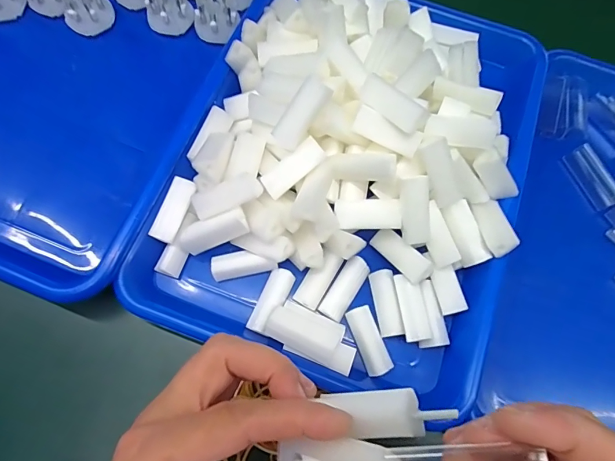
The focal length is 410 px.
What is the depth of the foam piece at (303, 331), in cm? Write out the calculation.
Opposite edges: (269, 314), (338, 345)
Real span ≈ 5.0 cm
Apparent span = sqrt((338 - 269)^2 + (345 - 314)^2) = 76 px
Depth = focal length * real span / apparent span = 410 * 5.0 / 76 = 27.0 cm
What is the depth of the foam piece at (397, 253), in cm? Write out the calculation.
Opposite edges: (377, 232), (426, 278)
Real span ≈ 4.8 cm
Apparent span = sqrt((426 - 377)^2 + (278 - 232)^2) = 67 px
Depth = focal length * real span / apparent span = 410 * 4.8 / 67 = 29.4 cm
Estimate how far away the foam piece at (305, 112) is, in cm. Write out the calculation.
Opposite edges: (321, 80), (278, 146)
Real span ≈ 5.0 cm
Apparent span = sqrt((321 - 278)^2 + (146 - 80)^2) = 79 px
Depth = focal length * real span / apparent span = 410 * 5.0 / 79 = 25.9 cm
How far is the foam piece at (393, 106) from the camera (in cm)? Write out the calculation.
Opposite edges: (365, 80), (424, 122)
Real span ≈ 4.7 cm
Apparent span = sqrt((424 - 365)^2 + (122 - 80)^2) = 72 px
Depth = focal length * real span / apparent span = 410 * 4.7 / 72 = 26.8 cm
